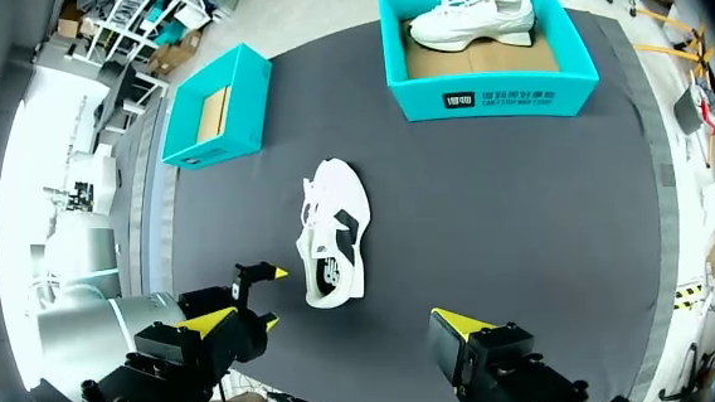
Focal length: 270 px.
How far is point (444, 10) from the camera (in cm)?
38.2
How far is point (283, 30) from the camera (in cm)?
185.2
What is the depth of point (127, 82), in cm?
222.5
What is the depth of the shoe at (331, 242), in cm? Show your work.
Real size ≈ 28.8 cm
Opposite edges: (327, 308), (338, 159)
Size in the image = √((338 − 327)² + (308 − 159)²) = 149 px
Depth = focal length × real size ÷ size in the image = 270 × 28.8 ÷ 149 = 52.2 cm
